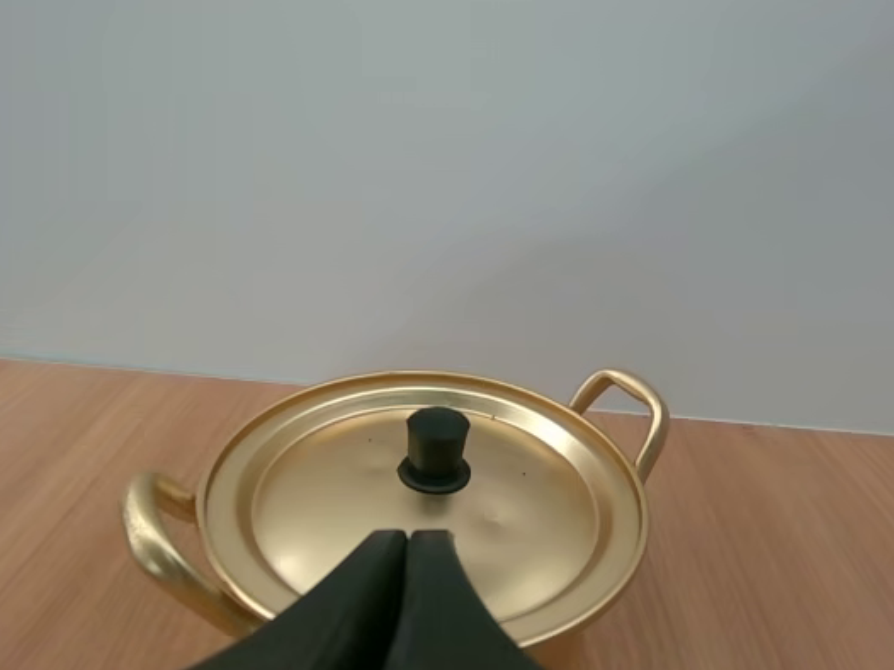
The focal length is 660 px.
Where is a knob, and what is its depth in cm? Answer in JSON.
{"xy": [434, 466], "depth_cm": 23.4}
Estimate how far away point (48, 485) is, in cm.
33.5
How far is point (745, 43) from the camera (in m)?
0.337
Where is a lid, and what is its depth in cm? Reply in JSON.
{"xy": [483, 459], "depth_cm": 26.5}
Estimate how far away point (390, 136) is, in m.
0.363
